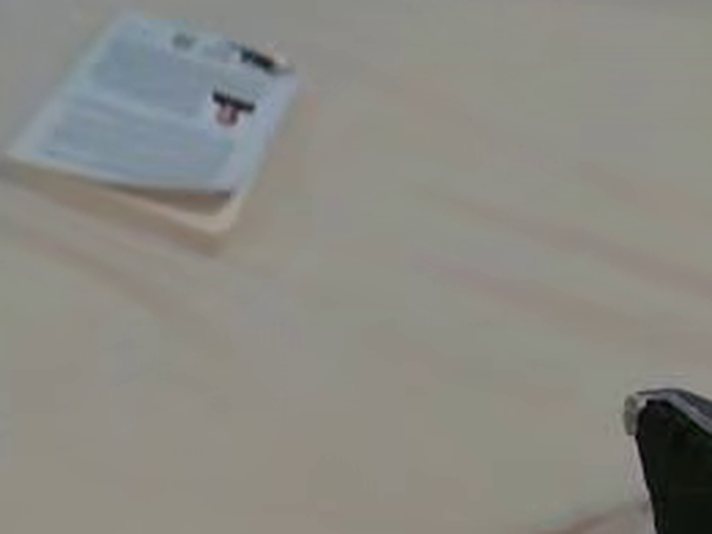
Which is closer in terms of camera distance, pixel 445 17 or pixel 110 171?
pixel 110 171

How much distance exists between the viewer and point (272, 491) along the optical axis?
54.3 centimetres

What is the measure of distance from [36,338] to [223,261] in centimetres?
12.4

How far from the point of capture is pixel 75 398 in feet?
1.830

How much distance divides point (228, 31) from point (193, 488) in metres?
0.398

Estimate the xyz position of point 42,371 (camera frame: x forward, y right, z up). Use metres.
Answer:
(0.564, -0.161, -0.054)

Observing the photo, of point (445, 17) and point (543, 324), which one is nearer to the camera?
point (543, 324)

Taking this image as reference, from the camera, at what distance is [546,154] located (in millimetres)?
816

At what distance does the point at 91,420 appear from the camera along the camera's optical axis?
55.0 centimetres

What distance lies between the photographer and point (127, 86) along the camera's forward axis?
74.1 cm

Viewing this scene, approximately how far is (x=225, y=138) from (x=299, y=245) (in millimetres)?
97

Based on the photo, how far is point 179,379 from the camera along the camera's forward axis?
582mm

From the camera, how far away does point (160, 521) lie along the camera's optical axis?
51.5 centimetres

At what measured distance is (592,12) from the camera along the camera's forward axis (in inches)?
37.58

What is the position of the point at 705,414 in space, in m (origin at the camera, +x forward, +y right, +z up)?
(0.106, 0.031, -0.014)

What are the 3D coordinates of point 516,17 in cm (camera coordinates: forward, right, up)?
(92.1, 12.5, 19.8)

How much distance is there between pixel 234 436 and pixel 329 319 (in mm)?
106

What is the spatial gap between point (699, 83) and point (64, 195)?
1.708ft

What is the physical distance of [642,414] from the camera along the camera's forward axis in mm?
117

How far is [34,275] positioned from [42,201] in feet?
0.202
